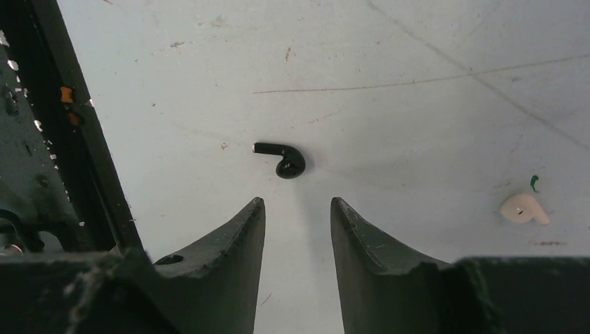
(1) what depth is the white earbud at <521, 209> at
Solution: 17 cm
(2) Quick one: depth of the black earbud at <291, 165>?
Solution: 17 cm
